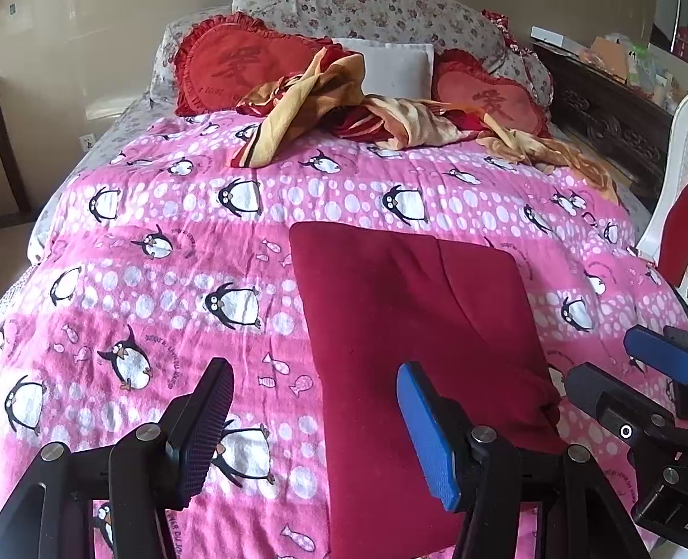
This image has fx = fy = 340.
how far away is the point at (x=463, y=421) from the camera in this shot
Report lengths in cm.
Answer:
8.5cm.
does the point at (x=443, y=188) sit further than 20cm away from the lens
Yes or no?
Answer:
Yes.
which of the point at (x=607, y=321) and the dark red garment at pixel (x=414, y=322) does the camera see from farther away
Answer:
The point at (x=607, y=321).
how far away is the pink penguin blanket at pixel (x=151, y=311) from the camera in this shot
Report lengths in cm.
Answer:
28.0cm.
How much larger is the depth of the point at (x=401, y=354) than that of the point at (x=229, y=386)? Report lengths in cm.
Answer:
11.7cm.
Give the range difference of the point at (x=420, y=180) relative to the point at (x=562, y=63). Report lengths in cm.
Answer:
-60.6cm.
